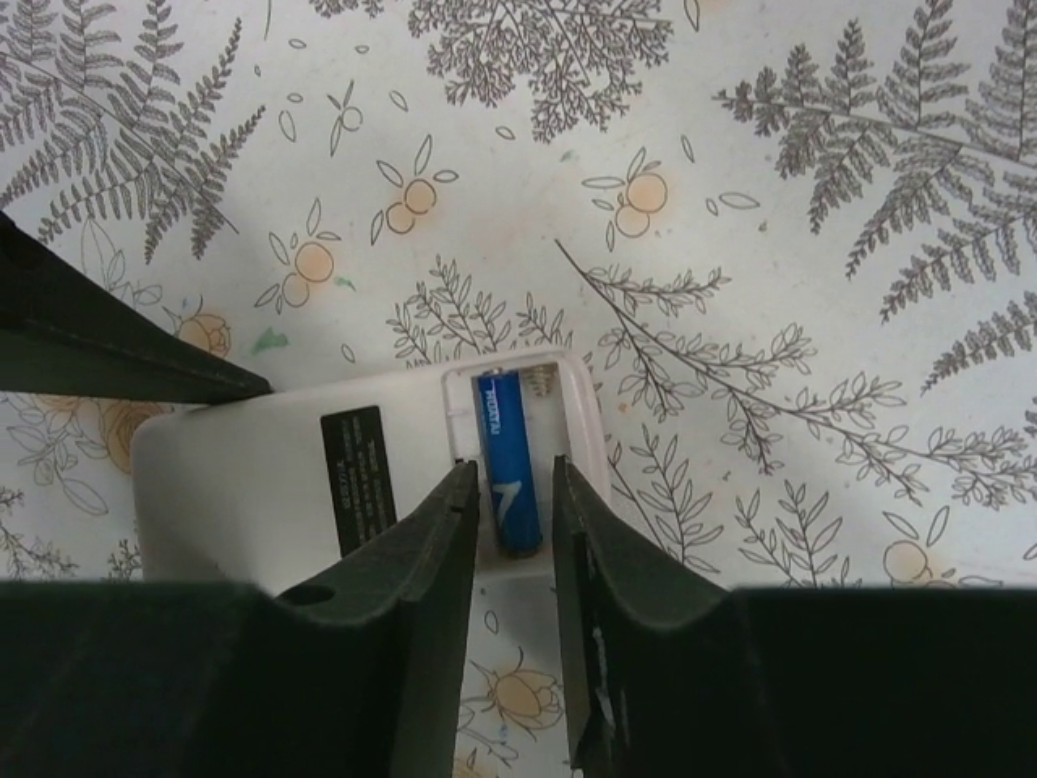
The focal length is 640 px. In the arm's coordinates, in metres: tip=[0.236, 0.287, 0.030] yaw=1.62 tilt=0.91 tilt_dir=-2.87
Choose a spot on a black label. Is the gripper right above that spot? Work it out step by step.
Black label: pixel (354, 441)
Going straight down, the gripper lands at: (516, 476)
Error right in the picture ≈ -0.041 m
Error up in the picture ≈ 0.008 m
Picture right, in the arm's axes = (cos(yaw), sin(yaw)) = (cos(1.62), sin(1.62)) = (-0.049, 0.999)
Picture up, in the arm's axes = (-sin(yaw), cos(yaw)) = (-0.999, -0.049)
Move = error right × picture right + error up × picture up = -0.041 × (-0.049, 0.999) + 0.008 × (-0.999, -0.049) = (-0.006, -0.041) m
Goal = tip + move = (0.236, 0.287) + (-0.006, -0.041) = (0.230, 0.246) m
Length of the move = √((-0.006)² + (-0.041)²) = 0.041 m
Lined up (within 0.02 m)? 0.041 ≥ 0.02, so no
